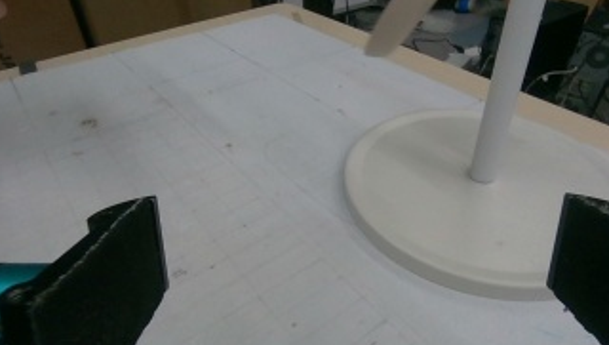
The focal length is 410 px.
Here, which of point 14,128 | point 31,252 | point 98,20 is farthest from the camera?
point 98,20

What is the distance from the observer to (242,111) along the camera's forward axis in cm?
42.8

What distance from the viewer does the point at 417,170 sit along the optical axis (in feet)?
1.03

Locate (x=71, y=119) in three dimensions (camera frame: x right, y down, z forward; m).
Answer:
(-0.239, -0.054, 0.428)

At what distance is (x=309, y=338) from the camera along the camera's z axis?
0.22m

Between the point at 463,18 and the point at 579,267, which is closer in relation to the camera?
the point at 579,267

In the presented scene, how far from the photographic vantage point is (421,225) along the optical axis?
0.27 m

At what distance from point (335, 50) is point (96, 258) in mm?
523

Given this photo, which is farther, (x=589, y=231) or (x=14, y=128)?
(x=14, y=128)

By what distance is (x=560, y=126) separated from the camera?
0.40m

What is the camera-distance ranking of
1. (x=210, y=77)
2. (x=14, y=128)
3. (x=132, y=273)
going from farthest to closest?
(x=210, y=77), (x=14, y=128), (x=132, y=273)

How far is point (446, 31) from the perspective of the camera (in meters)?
2.60

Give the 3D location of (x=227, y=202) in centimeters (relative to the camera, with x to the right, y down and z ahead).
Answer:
(-5.8, 2.3, 31.2)

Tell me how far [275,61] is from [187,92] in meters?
0.12

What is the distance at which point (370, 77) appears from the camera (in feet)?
1.58

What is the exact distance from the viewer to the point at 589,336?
209 mm

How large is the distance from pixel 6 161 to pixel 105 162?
0.09 m

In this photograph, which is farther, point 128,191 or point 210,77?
point 210,77

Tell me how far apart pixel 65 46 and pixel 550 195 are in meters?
1.75

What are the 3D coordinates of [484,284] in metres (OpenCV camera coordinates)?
(0.102, 0.064, 0.229)

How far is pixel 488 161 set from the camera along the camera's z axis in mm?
291

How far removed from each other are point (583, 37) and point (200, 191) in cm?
161.8

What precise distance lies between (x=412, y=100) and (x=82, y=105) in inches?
13.88
